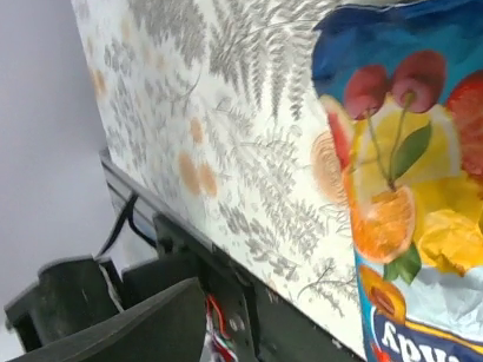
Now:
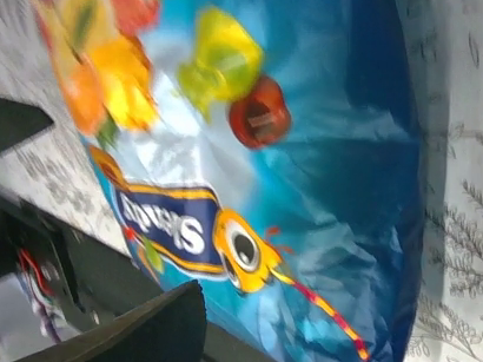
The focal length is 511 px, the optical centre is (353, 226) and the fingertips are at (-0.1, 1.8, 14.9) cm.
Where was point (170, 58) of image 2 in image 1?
out of view
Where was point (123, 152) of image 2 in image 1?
[418, 289]
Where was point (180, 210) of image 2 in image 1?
out of view
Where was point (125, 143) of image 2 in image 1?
[425, 281]
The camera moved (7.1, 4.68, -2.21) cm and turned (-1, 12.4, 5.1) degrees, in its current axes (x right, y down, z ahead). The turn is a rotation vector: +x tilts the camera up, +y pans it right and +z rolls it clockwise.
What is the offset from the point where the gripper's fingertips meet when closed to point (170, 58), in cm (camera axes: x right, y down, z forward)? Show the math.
Match in image 1: out of view, so can't triangulate
Estimated depth ~ 16.1 cm
Right of the camera = (x - centre x) * depth / focal length = (170 - 353) * 16.1 / 511 = -5.8 cm
Down from the camera = (y - centre y) * depth / focal length = (58 - 226) * 16.1 / 511 = -5.3 cm
From the fingertips = (right, down, depth) - fingertips = (-5.8, -5.3, 16.1) - (-0.1, 1.8, 14.9) = (-5.7, -7.1, 1.2) cm
If I closed now, would that point be between the fingertips? no
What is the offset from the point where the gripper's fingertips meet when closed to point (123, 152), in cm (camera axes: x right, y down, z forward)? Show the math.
Match in image 1: (418, 289)
Lens distortion: small
Without the rotation = (418, 289) rotated by (1, -12.4, -5.1) degrees = (312, 279)
Parallax in x = 312 - 123 = 189 px
Pixels from centre = 312 - 353 = -41 px
Depth = (focal length * move right - pixels from centre * move ahead) / parallax = (511 * 7.1 - (-41) * (-2.21)) / 189 = (3628.1 - 90.61) / 189 = 3537.49 / 189 = 18.7 cm
Right of the camera = (x - centre x) * depth / focal length = (123 - 353) * 18.7 / 511 = -8.4 cm
Down from the camera = (y - centre y) * depth / focal length = (152 - 226) * 18.7 / 511 = -2.7 cm
From the fingertips = (right, down, depth) - fingertips = (-8.4, -2.7, 18.7) - (-0.1, 1.8, 14.9) = (-8.3, -4.5, 3.8) cm
If I closed now, would that point be between the fingertips? no
